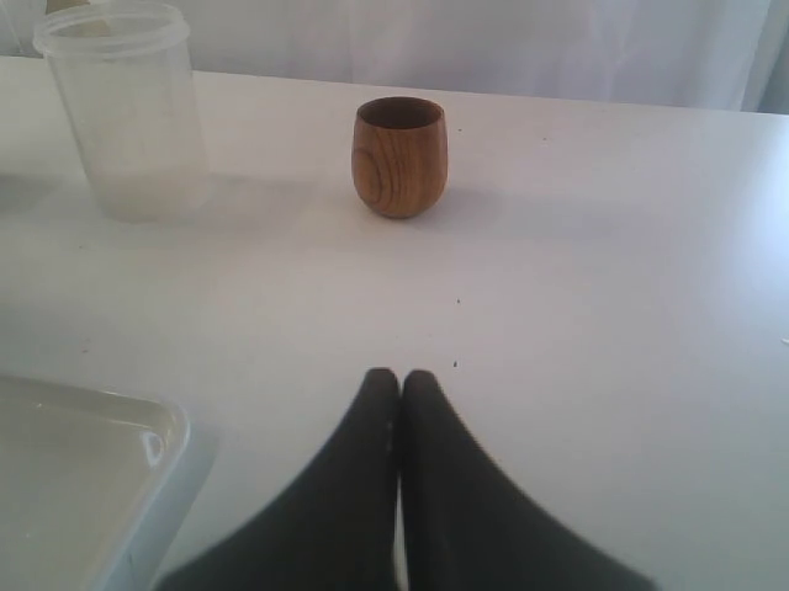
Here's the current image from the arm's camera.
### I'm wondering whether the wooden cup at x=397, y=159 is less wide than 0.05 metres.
No.

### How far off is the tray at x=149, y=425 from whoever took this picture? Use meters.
Roughly 0.331 metres.

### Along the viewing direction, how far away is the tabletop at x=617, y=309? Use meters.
Roughly 0.414 metres.

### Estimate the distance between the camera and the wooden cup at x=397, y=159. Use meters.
Roughly 0.478 metres.

